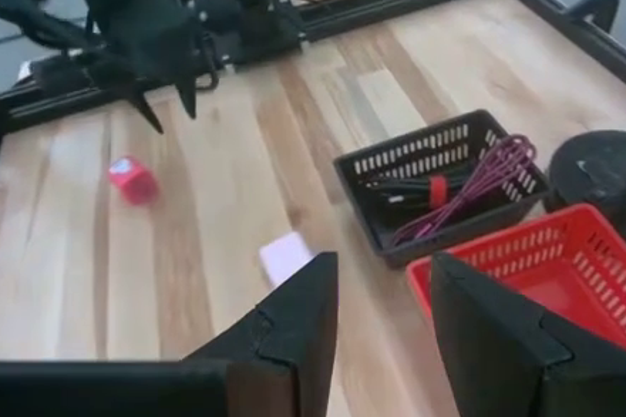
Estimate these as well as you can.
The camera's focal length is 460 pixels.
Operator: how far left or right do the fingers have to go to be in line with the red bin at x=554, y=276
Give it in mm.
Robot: I'd say 162 mm right.
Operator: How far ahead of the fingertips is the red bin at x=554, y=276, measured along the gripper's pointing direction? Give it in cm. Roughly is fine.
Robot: Close to 23 cm.
